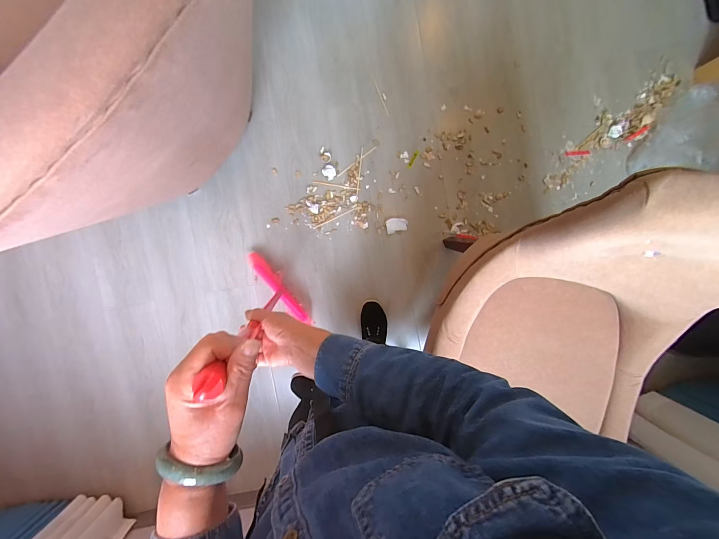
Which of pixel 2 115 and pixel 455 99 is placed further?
pixel 455 99

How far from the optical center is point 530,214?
1.061 meters

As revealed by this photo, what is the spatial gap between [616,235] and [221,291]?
1180 mm

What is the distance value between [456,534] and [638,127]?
1170 millimetres

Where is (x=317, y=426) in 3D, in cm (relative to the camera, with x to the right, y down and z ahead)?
(-5.7, 21.4, 44.0)

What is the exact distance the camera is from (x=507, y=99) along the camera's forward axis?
1.003m

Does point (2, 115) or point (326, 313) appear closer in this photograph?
point (2, 115)

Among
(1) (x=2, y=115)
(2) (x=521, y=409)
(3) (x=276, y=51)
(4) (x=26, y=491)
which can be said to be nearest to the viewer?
(2) (x=521, y=409)

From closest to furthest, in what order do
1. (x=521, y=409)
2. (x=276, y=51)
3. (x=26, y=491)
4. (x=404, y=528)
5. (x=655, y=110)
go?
(x=404, y=528), (x=521, y=409), (x=655, y=110), (x=276, y=51), (x=26, y=491)

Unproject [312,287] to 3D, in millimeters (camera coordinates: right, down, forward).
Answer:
(-174, 69, 1203)

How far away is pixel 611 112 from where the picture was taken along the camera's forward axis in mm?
922

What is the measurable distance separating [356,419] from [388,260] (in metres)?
0.802

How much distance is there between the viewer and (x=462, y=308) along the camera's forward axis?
0.746m

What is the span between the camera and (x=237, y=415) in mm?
261

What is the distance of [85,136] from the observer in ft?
1.192

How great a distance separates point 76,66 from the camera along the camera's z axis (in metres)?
0.323

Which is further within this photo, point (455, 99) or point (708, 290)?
point (455, 99)

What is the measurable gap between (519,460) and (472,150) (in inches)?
40.17

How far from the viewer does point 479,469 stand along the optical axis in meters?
0.245

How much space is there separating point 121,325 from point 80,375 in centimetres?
26.2

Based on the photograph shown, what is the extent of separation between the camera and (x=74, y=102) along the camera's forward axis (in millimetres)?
329

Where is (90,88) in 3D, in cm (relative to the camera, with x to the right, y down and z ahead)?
(-27.5, -18.6, 33.0)

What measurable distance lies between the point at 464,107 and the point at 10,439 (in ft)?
6.912
